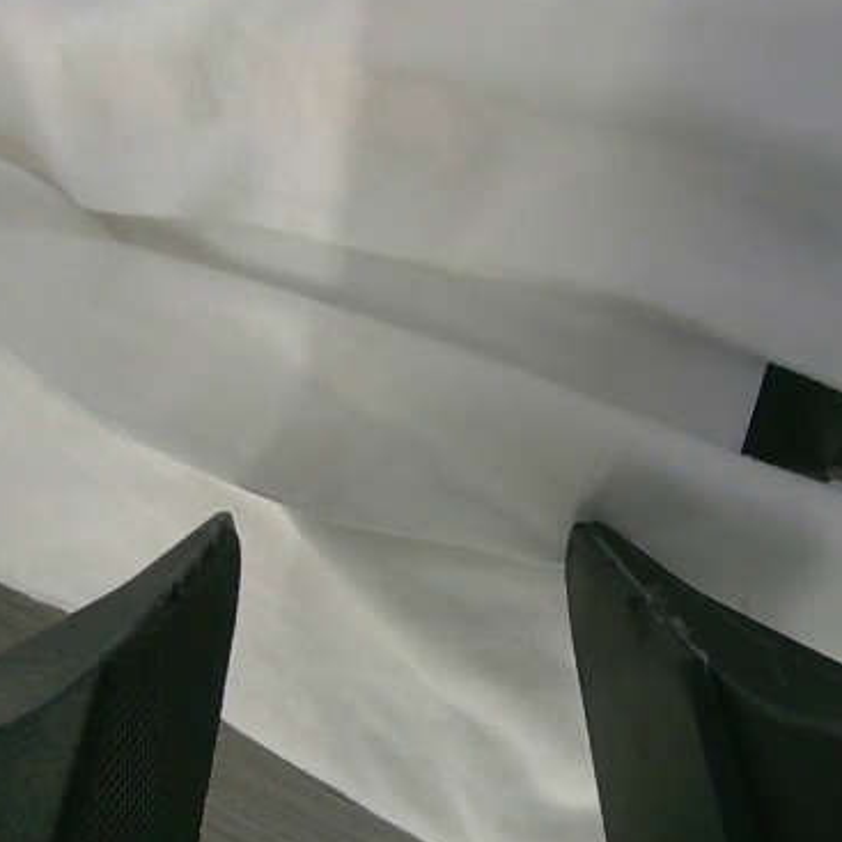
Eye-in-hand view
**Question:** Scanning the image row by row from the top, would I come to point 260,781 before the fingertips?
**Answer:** No

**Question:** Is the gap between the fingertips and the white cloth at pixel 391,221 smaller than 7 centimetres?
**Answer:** Yes

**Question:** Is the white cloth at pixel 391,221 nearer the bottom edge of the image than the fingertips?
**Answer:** No

